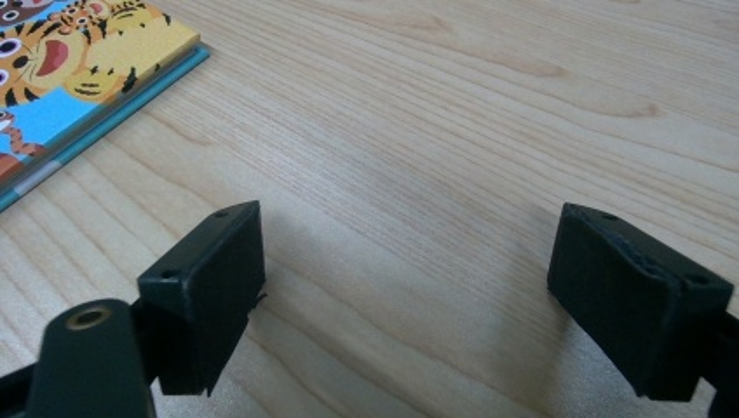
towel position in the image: towel not found
book pixel: <79, 79>
depth at point <248, 103> (mm): 131
